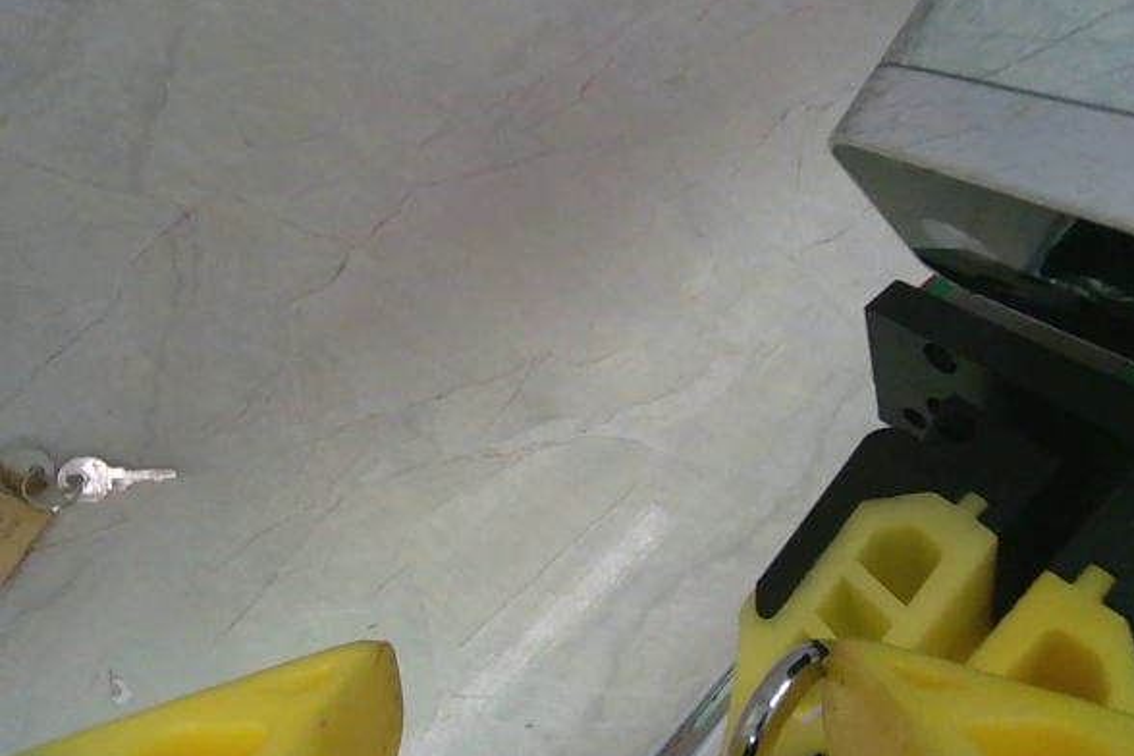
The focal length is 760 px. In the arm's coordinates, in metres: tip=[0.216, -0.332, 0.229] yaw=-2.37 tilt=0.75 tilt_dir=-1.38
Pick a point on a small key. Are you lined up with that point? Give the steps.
Small key: at (87, 477)
Where the gripper would land if lowered straight down: (348, 570)
Gap right in the image ≈ -0.082 m
Gap up in the image ≈ 0.033 m
Image right, in the arm's axes = (cos(yaw), sin(yaw)) = (cos(-2.37), sin(-2.37)) = (-0.717, -0.697)
Image up, in the arm's axes = (-sin(yaw), cos(yaw)) = (0.697, -0.717)
Move = gap right · image right + gap up · image up = -0.082 · (-0.717, -0.697) + 0.033 · (0.697, -0.717) = (0.082, 0.033) m
Target = tip + move = (0.216, -0.332) + (0.082, 0.033) = (0.298, -0.299) m
Length of the move = √(0.082² + 0.033²) = 0.088 m
Lined up (within 0.02 m)? 0.088 ≥ 0.02, so no
